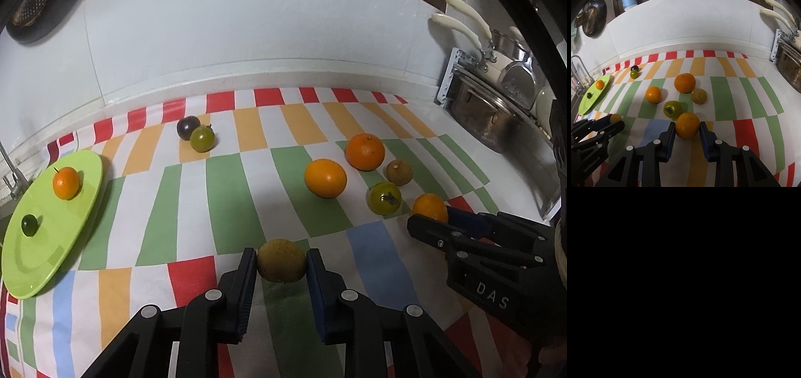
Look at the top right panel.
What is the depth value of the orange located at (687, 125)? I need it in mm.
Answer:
101 millimetres
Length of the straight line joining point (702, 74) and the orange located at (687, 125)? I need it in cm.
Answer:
15.4 centimetres
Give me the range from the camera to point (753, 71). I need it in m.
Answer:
0.213 metres
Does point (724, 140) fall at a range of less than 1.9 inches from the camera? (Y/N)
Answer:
N
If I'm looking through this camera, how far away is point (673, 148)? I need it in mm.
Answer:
113 millimetres
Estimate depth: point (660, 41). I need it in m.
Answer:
0.308 metres
